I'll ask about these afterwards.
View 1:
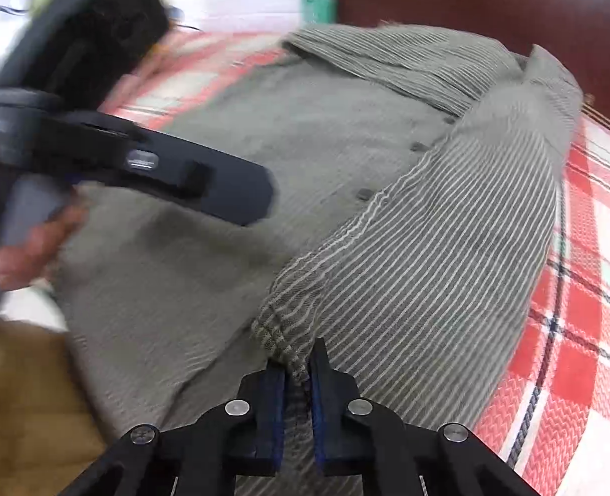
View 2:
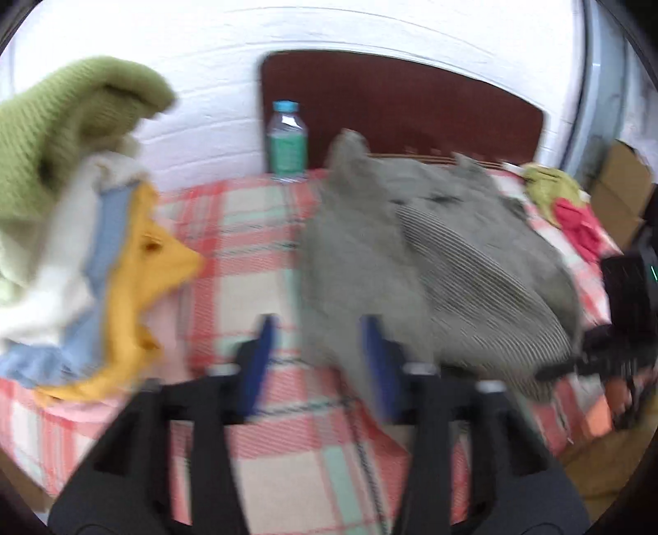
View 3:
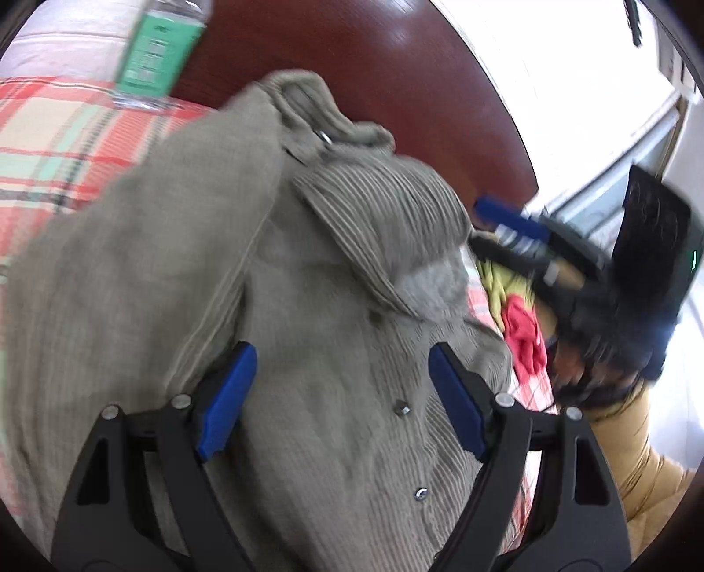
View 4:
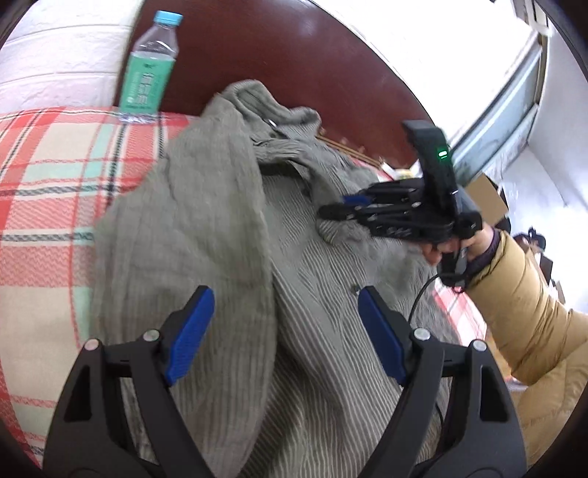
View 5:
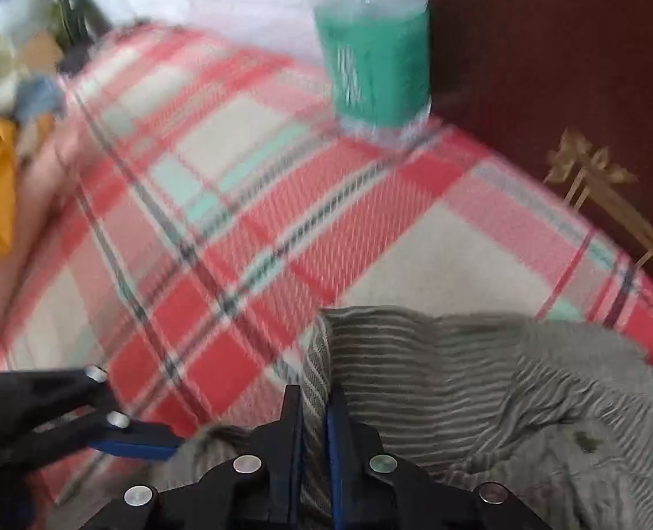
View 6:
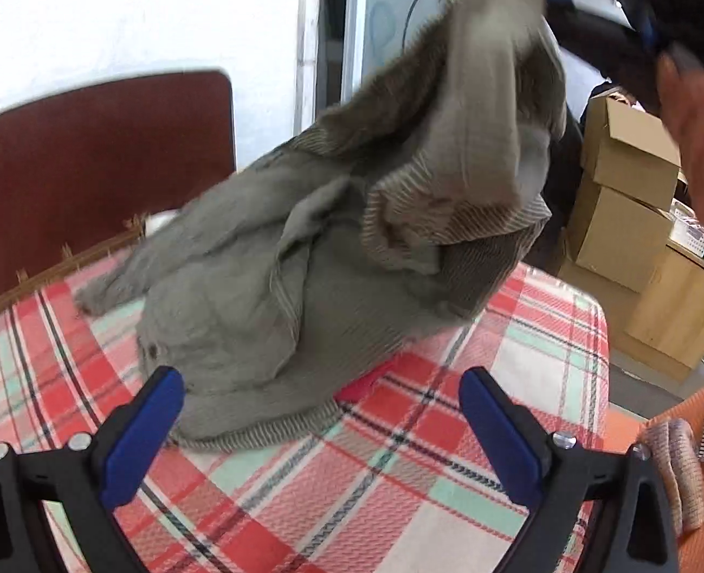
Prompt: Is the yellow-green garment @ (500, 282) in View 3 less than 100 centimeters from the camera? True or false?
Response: true

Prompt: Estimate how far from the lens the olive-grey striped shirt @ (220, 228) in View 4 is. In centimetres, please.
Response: Close to 17 centimeters.

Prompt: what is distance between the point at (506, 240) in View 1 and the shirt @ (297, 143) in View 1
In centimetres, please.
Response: I get 17 centimeters.

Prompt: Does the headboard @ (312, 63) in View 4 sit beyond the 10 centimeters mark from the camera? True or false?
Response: true

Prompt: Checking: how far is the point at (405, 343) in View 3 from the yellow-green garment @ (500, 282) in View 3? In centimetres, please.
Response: Just about 39 centimeters.

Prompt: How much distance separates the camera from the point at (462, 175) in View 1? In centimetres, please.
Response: About 18 centimeters from the camera.

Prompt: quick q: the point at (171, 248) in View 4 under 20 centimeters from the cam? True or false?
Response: true

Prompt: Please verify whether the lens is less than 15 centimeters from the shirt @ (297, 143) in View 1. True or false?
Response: false

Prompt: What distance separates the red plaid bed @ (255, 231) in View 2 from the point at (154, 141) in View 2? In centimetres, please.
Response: Around 30 centimeters.

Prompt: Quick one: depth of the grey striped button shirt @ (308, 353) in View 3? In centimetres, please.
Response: Estimated at 16 centimeters.

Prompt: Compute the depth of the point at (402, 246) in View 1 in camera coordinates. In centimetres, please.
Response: Looks like 15 centimeters.

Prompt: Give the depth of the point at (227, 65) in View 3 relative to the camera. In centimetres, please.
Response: Maybe 19 centimeters.

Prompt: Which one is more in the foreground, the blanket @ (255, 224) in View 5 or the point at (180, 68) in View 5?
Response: The blanket @ (255, 224) in View 5 is closest.

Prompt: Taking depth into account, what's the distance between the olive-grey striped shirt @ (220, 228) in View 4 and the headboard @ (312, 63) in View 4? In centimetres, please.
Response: Roughly 31 centimeters in a straight line.

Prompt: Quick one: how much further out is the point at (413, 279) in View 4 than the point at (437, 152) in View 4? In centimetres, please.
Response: Close to 14 centimeters.

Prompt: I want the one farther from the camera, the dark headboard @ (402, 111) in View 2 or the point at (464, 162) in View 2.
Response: I think the dark headboard @ (402, 111) in View 2.

